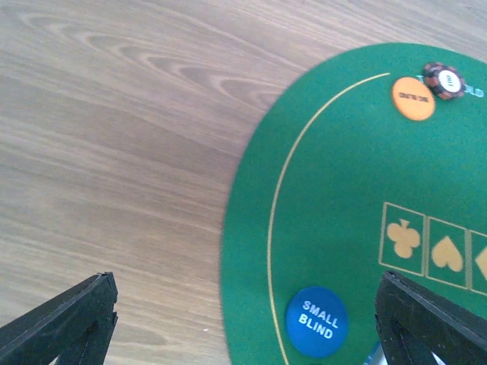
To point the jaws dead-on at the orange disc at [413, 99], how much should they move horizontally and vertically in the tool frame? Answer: Shift 17.4 centimeters to the right and 2.1 centimeters up.
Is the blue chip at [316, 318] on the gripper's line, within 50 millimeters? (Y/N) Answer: N
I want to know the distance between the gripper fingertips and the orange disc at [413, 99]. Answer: 29.8 centimeters.
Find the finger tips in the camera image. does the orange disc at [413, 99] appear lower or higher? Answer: In the camera image, the orange disc at [413, 99] appears higher than the finger tips.
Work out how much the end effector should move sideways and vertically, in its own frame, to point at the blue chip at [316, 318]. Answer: The in-plane displacement from the gripper axis to the blue chip at [316, 318] amounts to 5.4 centimeters to the right and 10.9 centimeters down.
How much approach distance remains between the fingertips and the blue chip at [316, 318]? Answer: Roughly 8.2 centimeters ahead of the tips.
